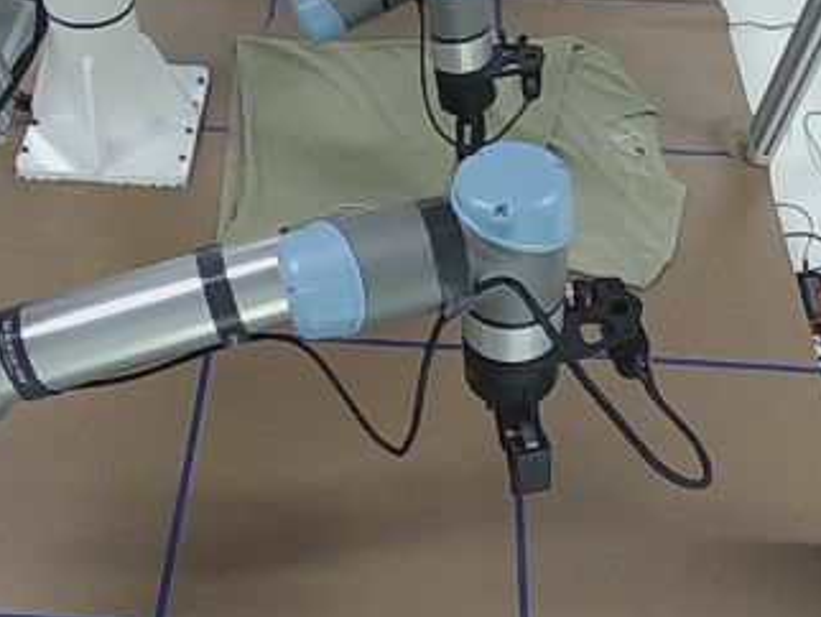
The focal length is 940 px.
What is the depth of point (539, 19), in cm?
166.1
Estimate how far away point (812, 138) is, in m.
1.624
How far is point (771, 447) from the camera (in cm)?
115.7
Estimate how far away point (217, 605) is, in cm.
104.1
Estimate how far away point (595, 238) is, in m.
1.345
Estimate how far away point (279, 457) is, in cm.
114.9
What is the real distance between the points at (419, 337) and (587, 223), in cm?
32.6
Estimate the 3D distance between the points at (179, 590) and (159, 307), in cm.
44.7
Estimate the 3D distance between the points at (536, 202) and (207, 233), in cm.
85.8
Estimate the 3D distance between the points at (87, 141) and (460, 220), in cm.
99.1
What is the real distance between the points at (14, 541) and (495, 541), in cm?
55.5
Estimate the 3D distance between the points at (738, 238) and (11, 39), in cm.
108.9
